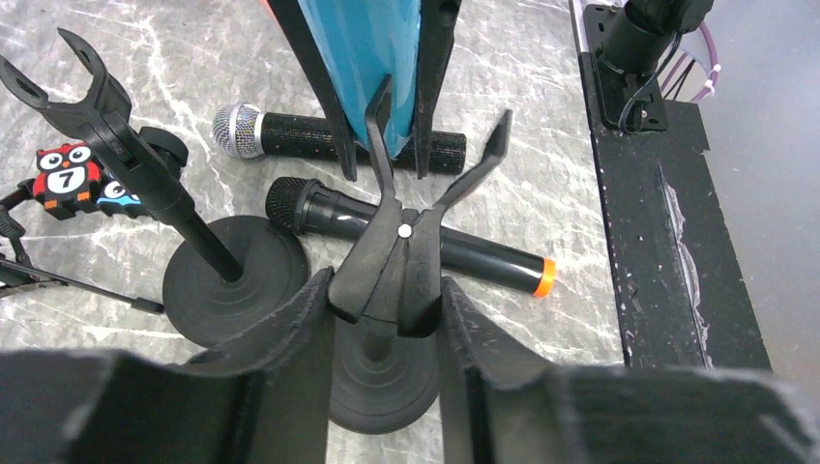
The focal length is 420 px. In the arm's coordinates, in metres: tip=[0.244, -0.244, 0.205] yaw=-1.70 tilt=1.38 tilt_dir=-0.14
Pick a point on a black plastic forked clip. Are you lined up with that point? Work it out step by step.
Black plastic forked clip: at (385, 285)
Going straight down, the gripper lands at: (391, 283)
Error right in the image ≈ -0.002 m
Error up in the image ≈ -0.009 m
Image right, in the arm's axes = (cos(yaw), sin(yaw)) = (cos(-1.70), sin(-1.70)) = (-0.129, -0.992)
Image up, in the arm's axes = (-sin(yaw), cos(yaw)) = (0.992, -0.129)
Move = error right × image right + error up × image up = -0.002 × (-0.129, -0.992) + (-0.009) × (0.992, -0.129) = (-0.009, 0.003) m
Goal = tip + move = (0.244, -0.244) + (-0.009, 0.003) = (0.235, -0.241) m
Length of the move = √((-0.009)² + 0.003²) = 0.009 m
Lined up (within 0.02 m)? 0.009 < 0.02, so yes
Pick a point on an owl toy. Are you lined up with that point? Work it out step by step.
Owl toy: at (70, 181)
Going straight down, the gripper lands at: (391, 283)
Error right in the image ≈ -0.286 m
Error up in the image ≈ 0.153 m
Image right, in the arm's axes = (cos(yaw), sin(yaw)) = (cos(-1.70), sin(-1.70)) = (-0.129, -0.992)
Image up, in the arm's axes = (-sin(yaw), cos(yaw)) = (0.992, -0.129)
Move = error right × image right + error up × image up = -0.286 × (-0.129, -0.992) + 0.153 × (0.992, -0.129) = (0.189, 0.264) m
Goal = tip + move = (0.244, -0.244) + (0.189, 0.264) = (0.433, 0.020) m
Length of the move = √(0.189² + 0.264²) = 0.325 m
Lined up (within 0.02 m)? 0.325 ≥ 0.02, so no
